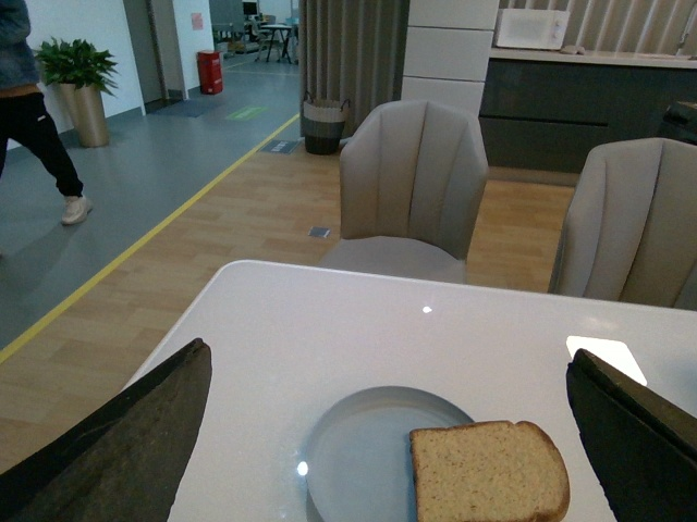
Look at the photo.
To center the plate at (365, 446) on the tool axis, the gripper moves 11 mm to the right and 344 mm down.
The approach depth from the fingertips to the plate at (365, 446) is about 240 mm.
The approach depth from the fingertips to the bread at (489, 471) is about 186 mm.
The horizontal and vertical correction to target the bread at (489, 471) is 129 mm to the right and 313 mm down.
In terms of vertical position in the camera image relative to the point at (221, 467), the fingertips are further up.
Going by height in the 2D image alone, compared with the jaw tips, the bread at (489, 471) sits lower.
